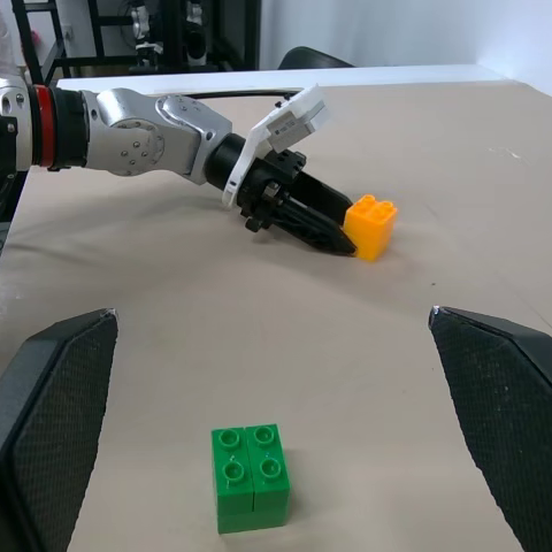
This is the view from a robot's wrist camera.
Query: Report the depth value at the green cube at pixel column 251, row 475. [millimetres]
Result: 196
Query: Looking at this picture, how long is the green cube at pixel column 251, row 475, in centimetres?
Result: 4.6
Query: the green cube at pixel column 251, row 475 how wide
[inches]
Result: 1.2
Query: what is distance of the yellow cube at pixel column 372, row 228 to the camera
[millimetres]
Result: 347
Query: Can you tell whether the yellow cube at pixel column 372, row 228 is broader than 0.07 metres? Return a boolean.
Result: False
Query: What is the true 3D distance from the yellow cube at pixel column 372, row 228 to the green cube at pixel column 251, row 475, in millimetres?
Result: 219
